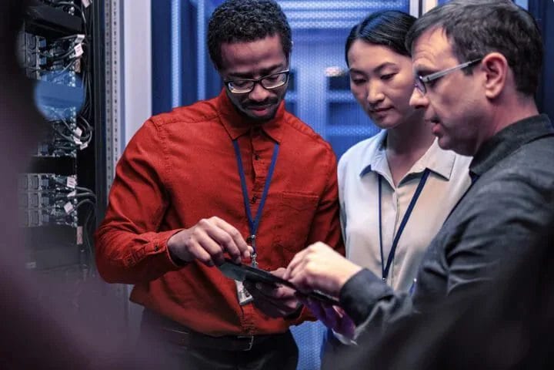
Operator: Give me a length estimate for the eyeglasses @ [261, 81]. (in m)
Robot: 0.15 metres
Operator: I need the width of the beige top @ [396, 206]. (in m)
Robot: 0.34 metres
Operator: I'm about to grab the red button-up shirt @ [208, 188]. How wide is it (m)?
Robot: 0.60 metres
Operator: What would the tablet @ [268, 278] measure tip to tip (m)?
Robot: 0.25 metres
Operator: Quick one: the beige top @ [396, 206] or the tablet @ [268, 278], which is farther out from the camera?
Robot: the beige top
